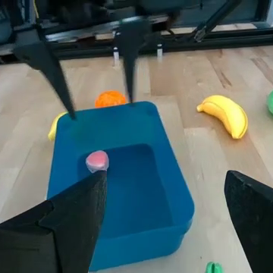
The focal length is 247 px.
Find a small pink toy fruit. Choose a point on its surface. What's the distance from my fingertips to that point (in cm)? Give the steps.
Where the fingertips would meet: pixel (168, 182), depth ≈ 11.0 cm
Small pink toy fruit: pixel (97, 160), depth ≈ 30.6 cm
Ahead = object depth − fingertip depth = 30.6 − 11.0 = 19.6 cm
Right of the fingertips ≈ -7.0 cm
Down from the fingertips ≈ 0.7 cm
Distance = √(ahead² + right² + down²) = √(19.6² + (-7.0)² + 0.7²) = 20.8 cm
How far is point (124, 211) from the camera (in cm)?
27.8
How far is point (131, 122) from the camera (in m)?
0.341
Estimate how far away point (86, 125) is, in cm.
33.3
